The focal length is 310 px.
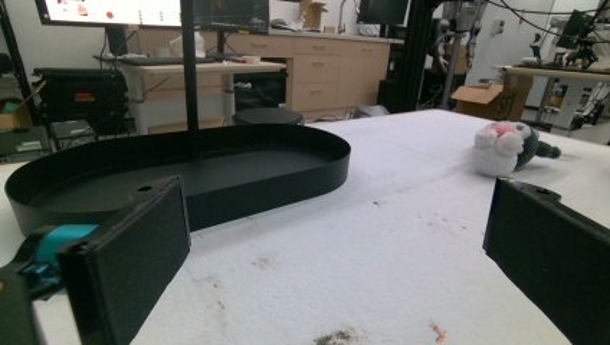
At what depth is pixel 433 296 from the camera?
0.18 m

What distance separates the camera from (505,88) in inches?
83.42

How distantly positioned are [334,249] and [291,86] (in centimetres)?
293.4

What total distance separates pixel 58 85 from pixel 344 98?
2518mm

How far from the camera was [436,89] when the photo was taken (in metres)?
3.67

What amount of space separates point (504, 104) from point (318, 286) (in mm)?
2493

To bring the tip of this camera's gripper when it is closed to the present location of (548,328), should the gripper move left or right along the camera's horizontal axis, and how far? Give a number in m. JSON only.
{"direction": "right", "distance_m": 0.121}

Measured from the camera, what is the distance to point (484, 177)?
0.36m

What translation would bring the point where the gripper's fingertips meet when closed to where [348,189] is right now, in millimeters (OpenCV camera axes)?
(34, 9, 196)

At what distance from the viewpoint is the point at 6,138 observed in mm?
1236

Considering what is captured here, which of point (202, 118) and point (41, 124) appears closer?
point (202, 118)

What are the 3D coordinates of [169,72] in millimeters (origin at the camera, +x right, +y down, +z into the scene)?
(-562, -413, 1284)

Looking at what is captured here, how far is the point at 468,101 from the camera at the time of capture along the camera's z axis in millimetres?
2149

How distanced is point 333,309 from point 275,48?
287.5 cm

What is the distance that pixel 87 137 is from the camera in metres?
1.40

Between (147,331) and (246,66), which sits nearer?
(147,331)

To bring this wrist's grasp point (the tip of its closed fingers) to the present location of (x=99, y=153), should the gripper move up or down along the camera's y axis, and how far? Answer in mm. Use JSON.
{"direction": "up", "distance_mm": 27}

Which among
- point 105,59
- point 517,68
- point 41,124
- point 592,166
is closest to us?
point 592,166

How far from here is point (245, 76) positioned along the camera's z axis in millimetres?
2787

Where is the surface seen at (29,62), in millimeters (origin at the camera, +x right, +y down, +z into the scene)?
(-2073, -827, 2332)

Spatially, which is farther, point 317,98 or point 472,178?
point 317,98

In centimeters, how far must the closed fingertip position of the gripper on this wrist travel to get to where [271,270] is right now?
10.4

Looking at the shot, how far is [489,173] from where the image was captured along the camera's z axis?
355 millimetres

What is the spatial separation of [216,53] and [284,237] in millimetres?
1893

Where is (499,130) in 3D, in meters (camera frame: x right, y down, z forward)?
(0.218, -0.048, 0.348)

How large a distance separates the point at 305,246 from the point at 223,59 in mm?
1716

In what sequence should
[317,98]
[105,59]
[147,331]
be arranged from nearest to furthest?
[147,331] → [105,59] → [317,98]
